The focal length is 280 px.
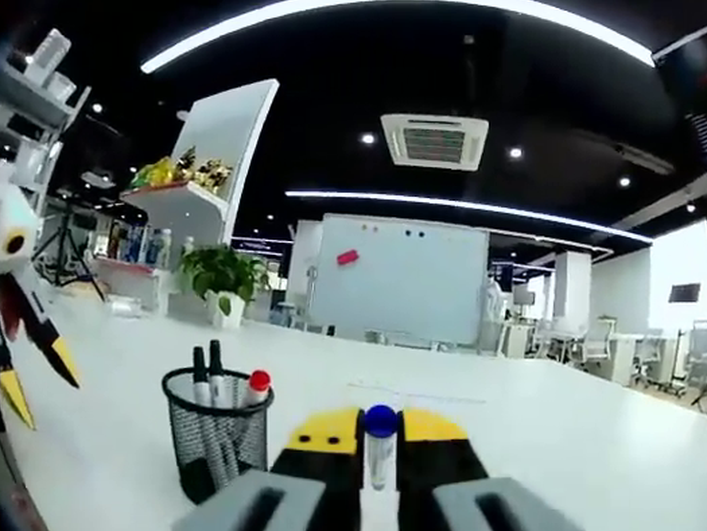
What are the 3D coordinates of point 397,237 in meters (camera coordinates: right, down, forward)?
(0.227, -0.142, 1.441)

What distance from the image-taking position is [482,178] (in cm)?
348.0

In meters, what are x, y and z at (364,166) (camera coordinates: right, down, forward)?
(0.132, -1.397, 3.838)

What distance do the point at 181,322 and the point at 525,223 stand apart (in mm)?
5342

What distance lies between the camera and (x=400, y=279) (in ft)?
4.621

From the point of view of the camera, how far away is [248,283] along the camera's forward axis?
0.989 meters

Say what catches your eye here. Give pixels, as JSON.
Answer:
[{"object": "blue-capped marker", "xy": [380, 442]}]

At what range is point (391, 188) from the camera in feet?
14.175

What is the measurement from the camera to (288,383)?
48.7cm

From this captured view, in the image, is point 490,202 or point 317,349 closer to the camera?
point 317,349

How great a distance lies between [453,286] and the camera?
1337 mm

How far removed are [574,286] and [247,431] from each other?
6792 mm

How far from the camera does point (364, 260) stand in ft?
4.811

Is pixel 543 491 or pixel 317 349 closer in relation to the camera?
pixel 543 491

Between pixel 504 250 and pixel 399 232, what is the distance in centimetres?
514.1

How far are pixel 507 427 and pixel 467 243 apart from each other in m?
1.137

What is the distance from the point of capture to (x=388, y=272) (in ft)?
4.684

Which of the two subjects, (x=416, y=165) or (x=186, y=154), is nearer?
(x=186, y=154)
